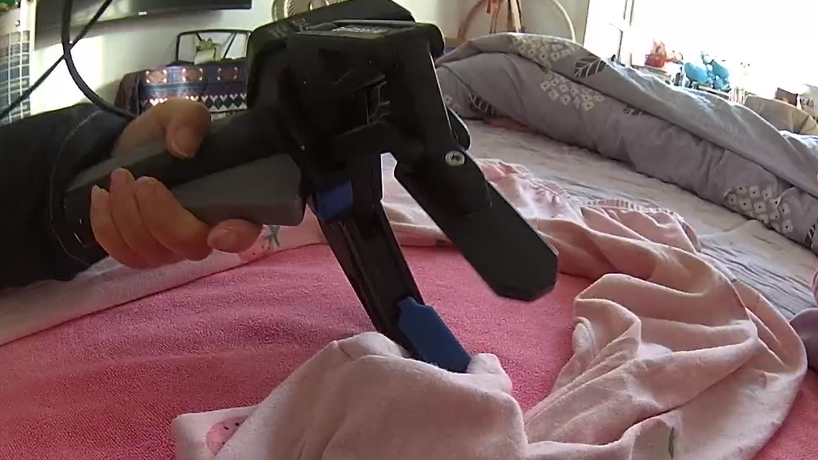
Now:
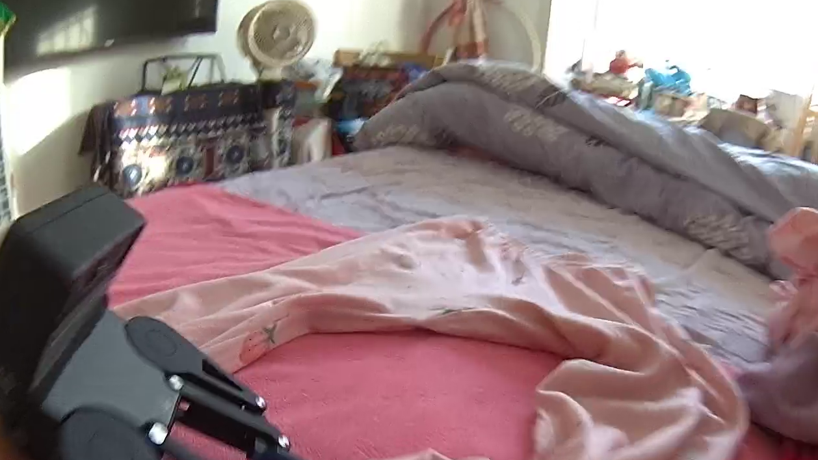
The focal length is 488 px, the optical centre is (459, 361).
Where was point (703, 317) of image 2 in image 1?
[750, 273]
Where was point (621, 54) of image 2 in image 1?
[659, 47]
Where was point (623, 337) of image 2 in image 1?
[671, 259]
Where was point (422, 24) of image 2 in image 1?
[460, 11]
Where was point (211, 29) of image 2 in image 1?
[246, 5]
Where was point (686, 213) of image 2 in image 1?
[727, 183]
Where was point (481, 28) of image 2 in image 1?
[519, 15]
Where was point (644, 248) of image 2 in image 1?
[684, 210]
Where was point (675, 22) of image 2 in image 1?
[713, 17]
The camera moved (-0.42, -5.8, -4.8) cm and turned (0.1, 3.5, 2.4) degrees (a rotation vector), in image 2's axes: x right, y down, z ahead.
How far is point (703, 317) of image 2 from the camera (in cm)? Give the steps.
Match in image 1: (750, 273)
Lens distortion: too large to triangulate
Depth by eye ≈ 53.4 cm
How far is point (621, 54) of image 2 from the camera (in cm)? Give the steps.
Match in image 1: (659, 47)
Lens distortion: too large to triangulate
Depth by eye ≈ 244.0 cm
